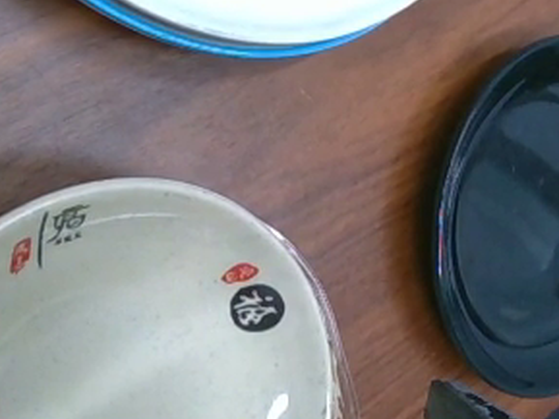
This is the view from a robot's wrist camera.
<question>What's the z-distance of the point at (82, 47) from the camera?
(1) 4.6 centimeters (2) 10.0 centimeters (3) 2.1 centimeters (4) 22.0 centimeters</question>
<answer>4</answer>
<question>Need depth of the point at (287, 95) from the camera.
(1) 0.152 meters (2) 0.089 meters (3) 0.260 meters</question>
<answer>3</answer>
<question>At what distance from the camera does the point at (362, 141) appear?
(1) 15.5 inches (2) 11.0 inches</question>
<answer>2</answer>
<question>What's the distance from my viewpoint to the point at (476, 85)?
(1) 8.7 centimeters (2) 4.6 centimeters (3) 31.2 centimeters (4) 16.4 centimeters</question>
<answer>3</answer>
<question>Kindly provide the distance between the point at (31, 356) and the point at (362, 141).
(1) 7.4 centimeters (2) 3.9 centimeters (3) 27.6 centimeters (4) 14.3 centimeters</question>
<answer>4</answer>
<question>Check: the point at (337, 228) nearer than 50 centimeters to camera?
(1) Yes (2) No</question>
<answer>1</answer>
